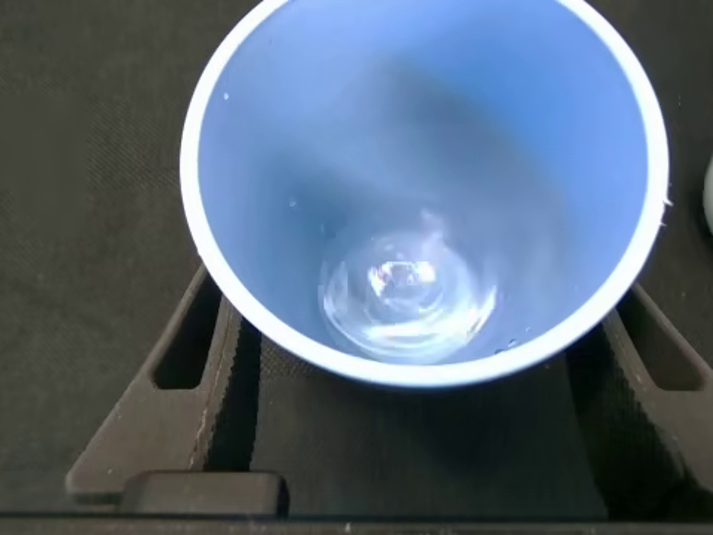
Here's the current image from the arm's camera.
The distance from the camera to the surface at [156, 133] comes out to 22.6 centimeters.
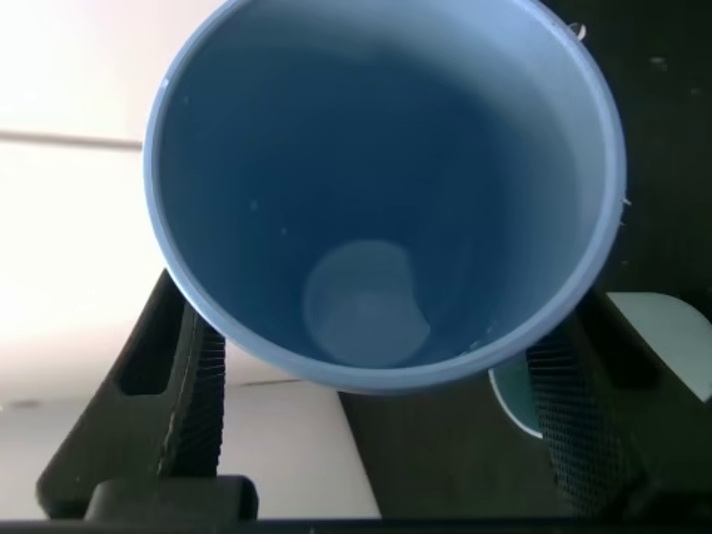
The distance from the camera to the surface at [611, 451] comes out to 7.8 centimeters.
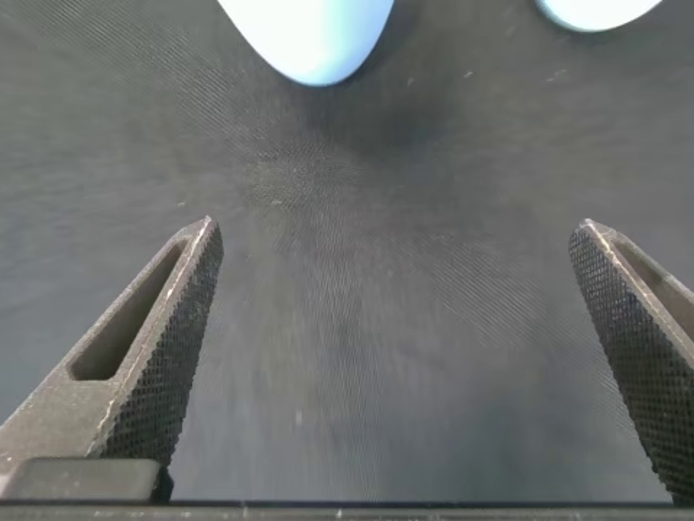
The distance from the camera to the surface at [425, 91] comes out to 23.0 centimeters.
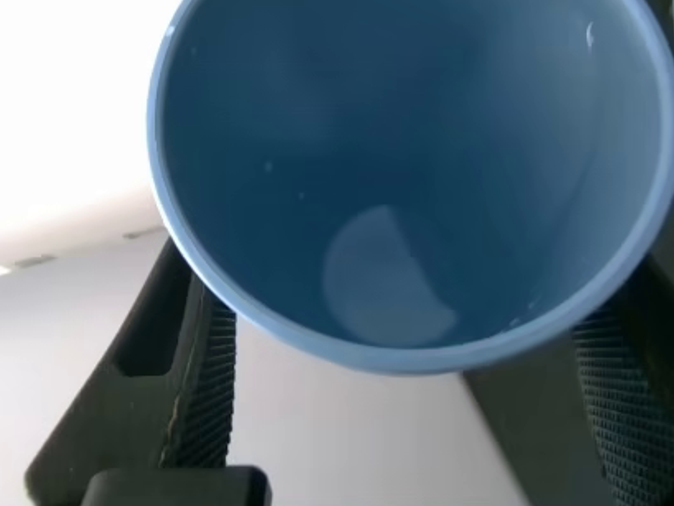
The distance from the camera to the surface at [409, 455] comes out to 48.9 centimeters.
